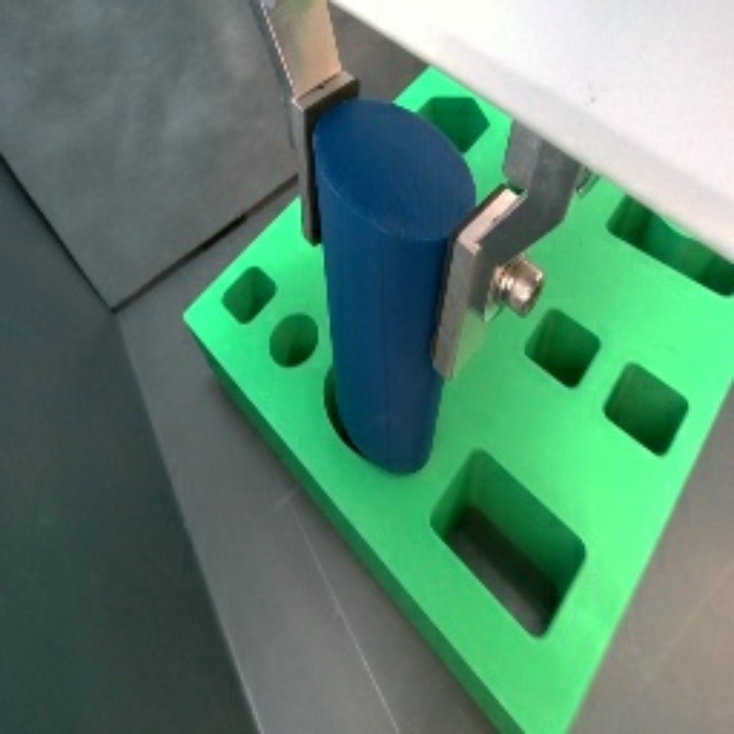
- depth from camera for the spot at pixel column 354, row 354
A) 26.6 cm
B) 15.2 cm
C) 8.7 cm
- B)
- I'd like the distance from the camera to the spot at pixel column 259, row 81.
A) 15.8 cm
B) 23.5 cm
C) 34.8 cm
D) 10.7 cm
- C)
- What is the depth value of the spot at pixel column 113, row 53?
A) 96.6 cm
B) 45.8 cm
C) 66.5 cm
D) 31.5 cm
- D)
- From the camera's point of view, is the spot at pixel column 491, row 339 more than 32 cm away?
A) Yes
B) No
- B)
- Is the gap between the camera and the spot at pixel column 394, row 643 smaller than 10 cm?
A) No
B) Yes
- A)
